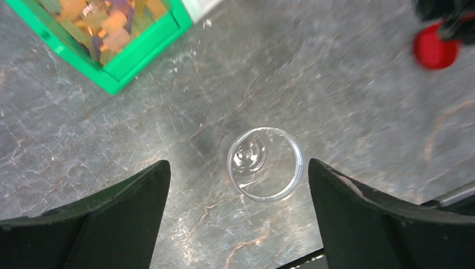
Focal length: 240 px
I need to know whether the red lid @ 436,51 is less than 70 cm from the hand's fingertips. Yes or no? Yes.
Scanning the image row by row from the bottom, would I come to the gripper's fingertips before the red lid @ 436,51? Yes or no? Yes.
